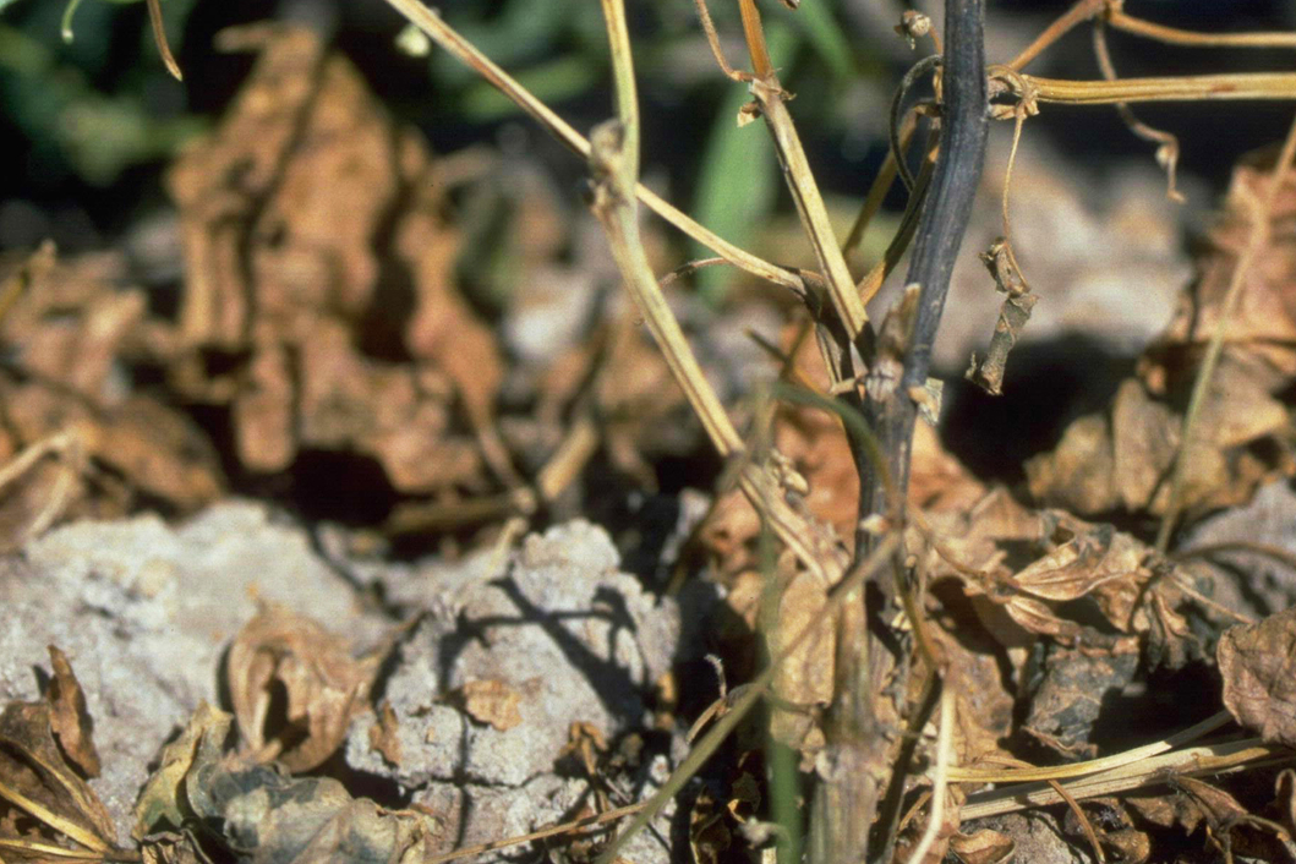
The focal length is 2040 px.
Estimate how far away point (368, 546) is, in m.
0.295
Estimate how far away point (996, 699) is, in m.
0.239
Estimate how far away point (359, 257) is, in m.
0.323
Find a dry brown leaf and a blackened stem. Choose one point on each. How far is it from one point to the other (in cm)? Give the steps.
Dry brown leaf: at (327, 279), depth: about 31.7 cm
Blackened stem: at (960, 100), depth: about 20.7 cm
Gap across the image: about 10.0 cm
Depth gap = 31.7 - 20.7 = 11.0 cm
Straight-line distance = sqrt(gap across the image^2 + depth gap^2) = sqrt(10.0^2 + 11.0^2) = 14.9 cm
